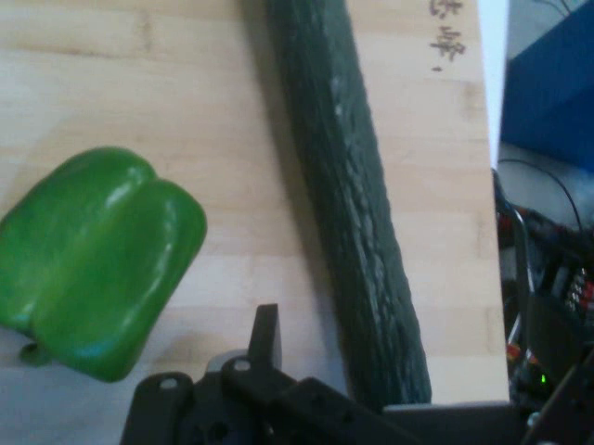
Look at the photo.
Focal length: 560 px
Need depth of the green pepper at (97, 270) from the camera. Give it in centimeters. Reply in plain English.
Seen from the camera, the green pepper at (97, 270) lies at a depth of 19.2 centimeters.

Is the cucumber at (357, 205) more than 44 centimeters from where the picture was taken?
no

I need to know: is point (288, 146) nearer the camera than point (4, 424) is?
no

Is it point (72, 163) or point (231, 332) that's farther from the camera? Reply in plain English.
In this photo, of point (72, 163) and point (231, 332), the more distant one is point (231, 332).

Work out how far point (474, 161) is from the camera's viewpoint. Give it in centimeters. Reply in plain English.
Point (474, 161) is at a depth of 29.7 centimeters.

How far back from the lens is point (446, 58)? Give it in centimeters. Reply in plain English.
Looking through the camera, point (446, 58) is about 30.4 centimeters away.

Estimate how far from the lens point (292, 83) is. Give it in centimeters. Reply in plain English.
The camera is separated from point (292, 83) by 25.6 centimeters.

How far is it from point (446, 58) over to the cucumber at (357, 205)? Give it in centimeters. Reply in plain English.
The straight-line distance between point (446, 58) and the cucumber at (357, 205) is 11.5 centimeters.

